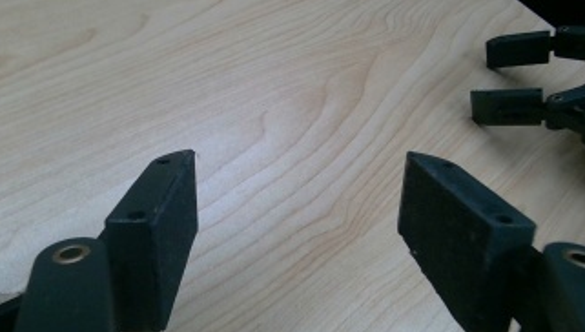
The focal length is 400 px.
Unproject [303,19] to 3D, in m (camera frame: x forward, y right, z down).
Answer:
(0.278, 0.007, -0.104)

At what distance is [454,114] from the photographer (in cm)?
27.5

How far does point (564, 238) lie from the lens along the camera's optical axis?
246 millimetres

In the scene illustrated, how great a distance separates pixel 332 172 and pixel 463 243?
13.6 centimetres

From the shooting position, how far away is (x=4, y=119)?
0.170m

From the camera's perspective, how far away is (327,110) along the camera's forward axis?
9.37 inches

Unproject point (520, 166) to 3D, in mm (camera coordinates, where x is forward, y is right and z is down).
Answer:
(268, 147, 0)

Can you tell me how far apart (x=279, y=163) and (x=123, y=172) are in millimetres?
77

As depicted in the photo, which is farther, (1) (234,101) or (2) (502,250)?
(1) (234,101)

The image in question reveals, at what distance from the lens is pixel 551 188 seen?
267 millimetres

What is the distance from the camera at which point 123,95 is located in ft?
0.647

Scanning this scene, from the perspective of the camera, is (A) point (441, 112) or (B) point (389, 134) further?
(A) point (441, 112)

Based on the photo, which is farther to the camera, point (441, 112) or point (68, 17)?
point (441, 112)

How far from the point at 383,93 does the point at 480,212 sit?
0.197 m

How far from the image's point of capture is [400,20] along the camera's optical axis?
31.5 centimetres

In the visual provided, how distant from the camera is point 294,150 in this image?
0.214 m

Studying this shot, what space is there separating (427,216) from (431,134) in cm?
17.7

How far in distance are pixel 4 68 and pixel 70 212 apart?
8.7cm

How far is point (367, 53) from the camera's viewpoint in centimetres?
28.0

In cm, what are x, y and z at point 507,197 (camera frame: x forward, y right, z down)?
(24.8, 12.9, 1.9)

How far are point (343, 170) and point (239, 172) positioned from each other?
5.8cm

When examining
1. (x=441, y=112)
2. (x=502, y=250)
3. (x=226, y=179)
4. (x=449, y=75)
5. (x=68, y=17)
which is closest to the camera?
(x=502, y=250)

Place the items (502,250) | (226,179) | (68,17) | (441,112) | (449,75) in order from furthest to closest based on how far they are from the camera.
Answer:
(449,75), (441,112), (68,17), (226,179), (502,250)
